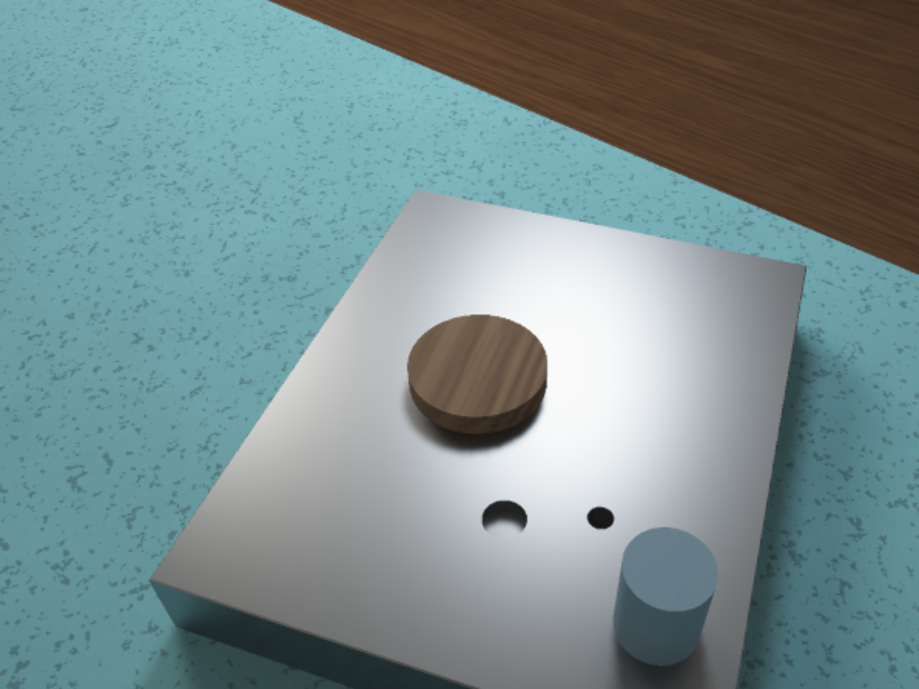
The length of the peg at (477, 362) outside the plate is 0.9 centimeters.
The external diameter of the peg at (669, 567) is 2.5 centimeters.
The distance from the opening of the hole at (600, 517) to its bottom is 0.8 centimeters.
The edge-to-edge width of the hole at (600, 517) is 0.9 centimeters.
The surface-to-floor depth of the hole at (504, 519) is 0.5 centimeters.
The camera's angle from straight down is 45°.
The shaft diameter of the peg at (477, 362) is 4.9 centimeters.
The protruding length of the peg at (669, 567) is 3.0 centimeters.
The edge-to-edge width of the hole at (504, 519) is 1.4 centimeters.
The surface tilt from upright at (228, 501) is 90°.
